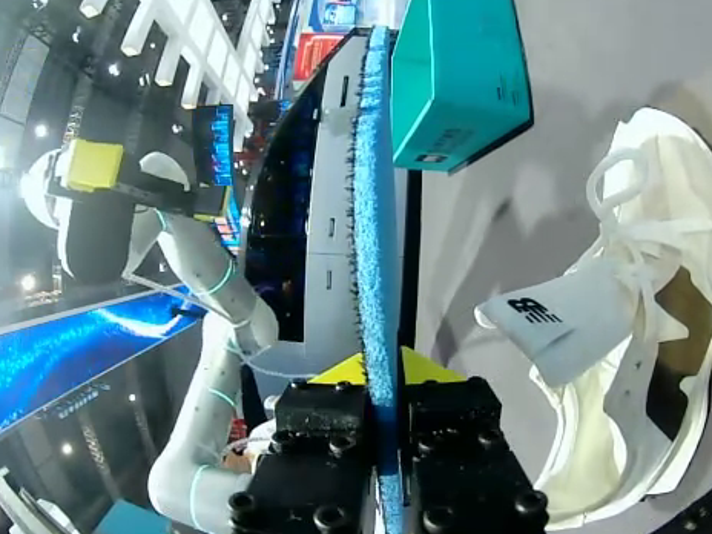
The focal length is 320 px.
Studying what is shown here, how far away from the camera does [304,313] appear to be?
8.791 ft

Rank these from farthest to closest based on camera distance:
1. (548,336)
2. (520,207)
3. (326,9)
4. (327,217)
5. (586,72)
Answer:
1. (326,9)
2. (327,217)
3. (520,207)
4. (586,72)
5. (548,336)

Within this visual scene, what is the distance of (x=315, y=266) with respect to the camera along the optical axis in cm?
263.7

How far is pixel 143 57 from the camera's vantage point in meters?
4.08

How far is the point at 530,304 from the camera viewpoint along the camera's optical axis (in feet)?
0.41

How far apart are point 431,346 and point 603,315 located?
2.415 feet

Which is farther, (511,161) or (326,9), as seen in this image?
(326,9)

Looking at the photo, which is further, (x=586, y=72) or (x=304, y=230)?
(x=304, y=230)

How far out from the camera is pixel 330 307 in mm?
2657

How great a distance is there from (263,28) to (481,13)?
7.84m

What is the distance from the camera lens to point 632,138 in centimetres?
13.9

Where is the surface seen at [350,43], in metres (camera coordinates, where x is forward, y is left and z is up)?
(2.512, 0.096, 2.055)

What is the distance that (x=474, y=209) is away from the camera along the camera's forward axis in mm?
559

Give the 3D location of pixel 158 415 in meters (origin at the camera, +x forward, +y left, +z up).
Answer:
(5.805, 4.468, -3.416)

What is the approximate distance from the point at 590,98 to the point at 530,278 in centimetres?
23.3

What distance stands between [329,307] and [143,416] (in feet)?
19.14

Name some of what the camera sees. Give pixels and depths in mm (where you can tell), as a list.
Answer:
- shoe (645, 338): 109 mm
- insole (373, 234)

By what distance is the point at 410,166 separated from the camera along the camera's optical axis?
667 mm
